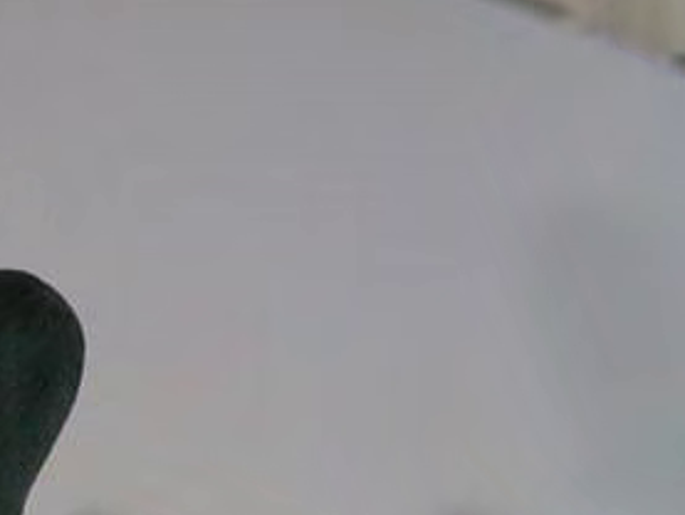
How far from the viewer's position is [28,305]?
0.091 meters

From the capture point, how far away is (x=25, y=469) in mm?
90

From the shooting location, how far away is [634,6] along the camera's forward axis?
0.788 m

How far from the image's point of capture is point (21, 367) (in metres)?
0.087

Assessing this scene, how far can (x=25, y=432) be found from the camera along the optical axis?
8.8cm
